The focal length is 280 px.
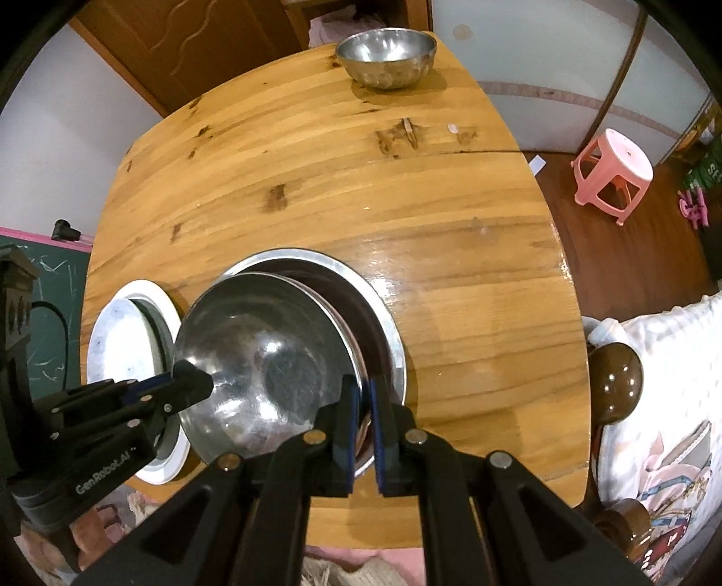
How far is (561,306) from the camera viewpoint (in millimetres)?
169

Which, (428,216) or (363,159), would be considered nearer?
(428,216)

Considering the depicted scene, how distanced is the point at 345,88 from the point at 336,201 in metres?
0.18

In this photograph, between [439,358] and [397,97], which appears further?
[397,97]

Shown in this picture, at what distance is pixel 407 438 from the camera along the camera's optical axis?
0.256 ft

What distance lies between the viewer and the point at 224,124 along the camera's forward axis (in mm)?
282

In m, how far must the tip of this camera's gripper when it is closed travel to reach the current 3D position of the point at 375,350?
0.02

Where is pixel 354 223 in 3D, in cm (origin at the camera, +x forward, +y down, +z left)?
(21.1, -6.9, 0.6)

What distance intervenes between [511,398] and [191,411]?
0.21 m

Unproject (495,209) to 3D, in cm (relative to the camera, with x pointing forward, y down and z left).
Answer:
(19.2, -8.1, -10.7)

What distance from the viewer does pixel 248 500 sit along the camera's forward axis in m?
0.06

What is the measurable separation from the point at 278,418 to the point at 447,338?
0.12 meters

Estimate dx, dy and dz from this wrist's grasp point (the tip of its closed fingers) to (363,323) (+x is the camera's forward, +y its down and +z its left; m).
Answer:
(0.019, -0.029, 0.000)

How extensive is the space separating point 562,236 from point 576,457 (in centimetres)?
95.5

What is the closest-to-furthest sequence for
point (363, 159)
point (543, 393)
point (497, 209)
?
1. point (543, 393)
2. point (497, 209)
3. point (363, 159)

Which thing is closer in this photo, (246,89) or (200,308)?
(200,308)

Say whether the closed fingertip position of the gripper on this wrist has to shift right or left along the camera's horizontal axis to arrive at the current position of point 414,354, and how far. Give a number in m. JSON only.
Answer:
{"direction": "right", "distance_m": 0.034}

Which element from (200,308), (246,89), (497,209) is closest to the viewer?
(200,308)

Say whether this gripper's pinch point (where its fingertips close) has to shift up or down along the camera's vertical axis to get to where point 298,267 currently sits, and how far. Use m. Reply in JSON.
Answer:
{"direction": "up", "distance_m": 0.061}

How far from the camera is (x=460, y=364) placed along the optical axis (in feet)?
0.58

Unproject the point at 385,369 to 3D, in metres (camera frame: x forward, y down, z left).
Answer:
(0.147, 0.032, -0.012)

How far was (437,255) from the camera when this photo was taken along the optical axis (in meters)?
0.19

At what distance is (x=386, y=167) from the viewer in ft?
0.71

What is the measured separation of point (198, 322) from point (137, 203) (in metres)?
0.34

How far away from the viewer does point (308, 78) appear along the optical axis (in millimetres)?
271

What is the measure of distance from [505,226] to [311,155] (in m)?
0.19

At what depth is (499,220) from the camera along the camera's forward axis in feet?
0.62
